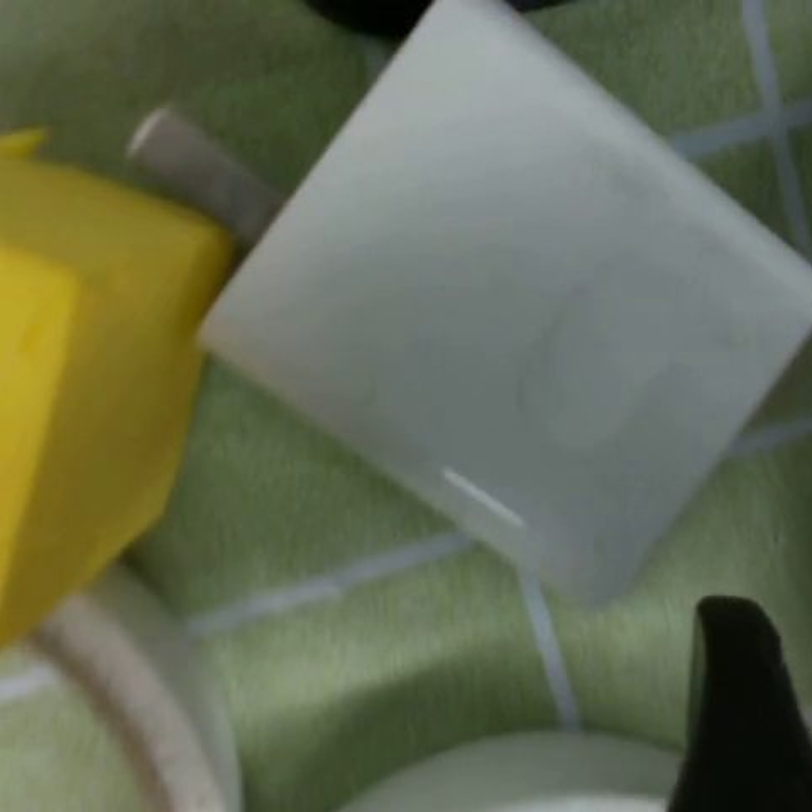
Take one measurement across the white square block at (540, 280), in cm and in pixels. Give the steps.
True size ≈ 5.6 cm
Endpoints: (396, 479), (650, 130)
Apparent size = √((650 − 396)² + (479 − 130)²) = 432 px
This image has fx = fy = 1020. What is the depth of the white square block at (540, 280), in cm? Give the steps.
Distance = focal length × true size / apparent size = 1020 × 5.6 / 432 = 13.2 cm
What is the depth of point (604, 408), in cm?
13.6
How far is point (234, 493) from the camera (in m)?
0.151
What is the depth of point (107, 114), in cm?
14.4
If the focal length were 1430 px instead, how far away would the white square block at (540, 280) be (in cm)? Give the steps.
Distance = focal length × true size / apparent size = 1430 × 5.6 / 432 = 18.5 cm
